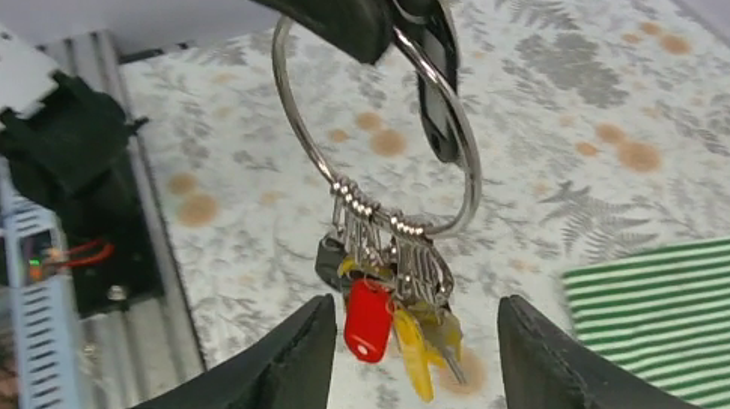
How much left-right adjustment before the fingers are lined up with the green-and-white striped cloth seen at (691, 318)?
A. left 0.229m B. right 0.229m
B
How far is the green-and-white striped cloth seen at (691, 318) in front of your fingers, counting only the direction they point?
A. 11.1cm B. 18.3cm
B
